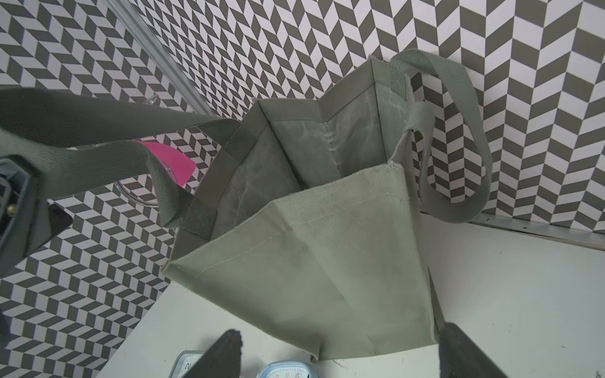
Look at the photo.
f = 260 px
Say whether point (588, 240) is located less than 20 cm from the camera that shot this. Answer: No
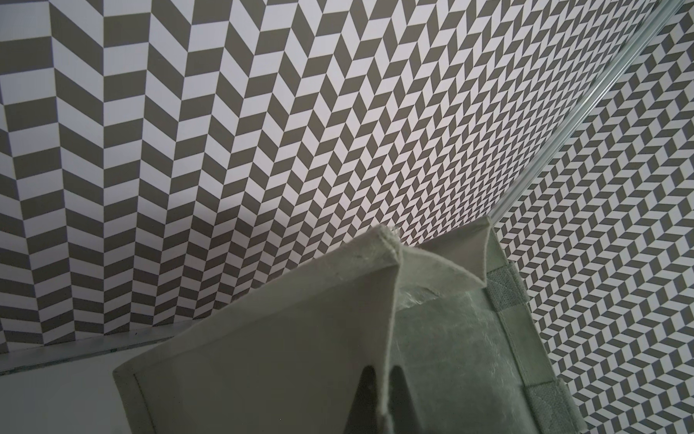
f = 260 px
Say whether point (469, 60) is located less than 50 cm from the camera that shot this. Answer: Yes
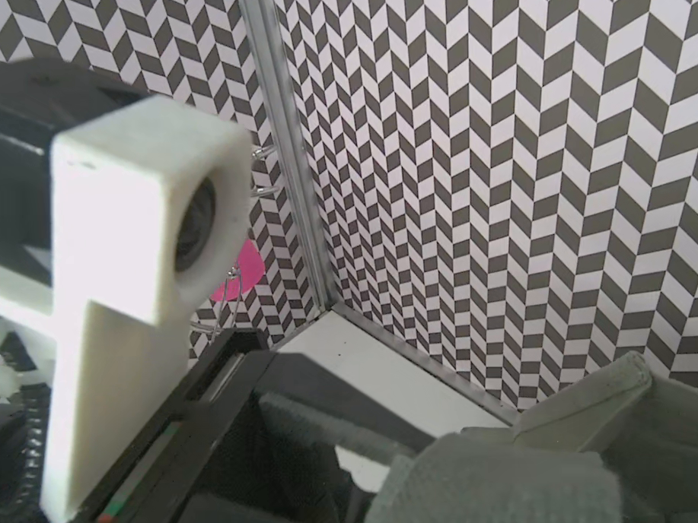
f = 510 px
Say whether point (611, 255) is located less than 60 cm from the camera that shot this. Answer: Yes
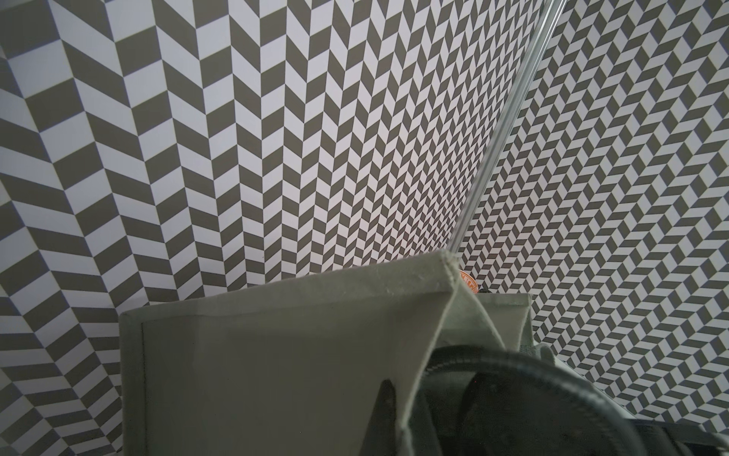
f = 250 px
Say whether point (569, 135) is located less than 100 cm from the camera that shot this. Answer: Yes
